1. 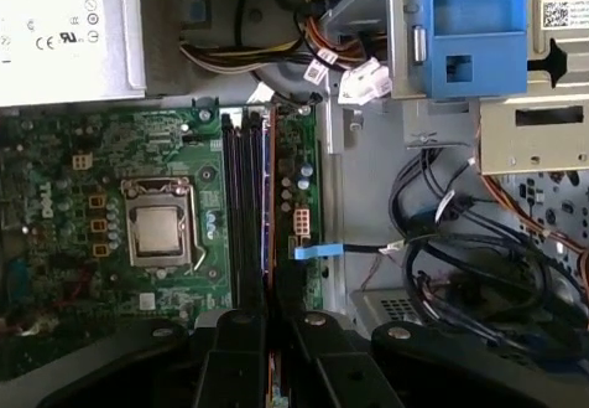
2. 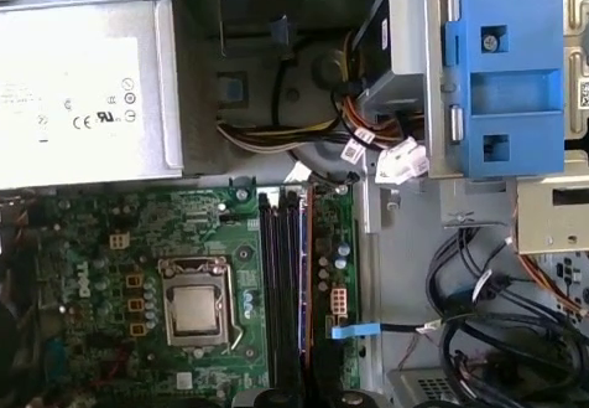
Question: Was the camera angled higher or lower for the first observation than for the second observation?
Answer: Lower.

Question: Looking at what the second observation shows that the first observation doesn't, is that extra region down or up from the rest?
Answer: Up.

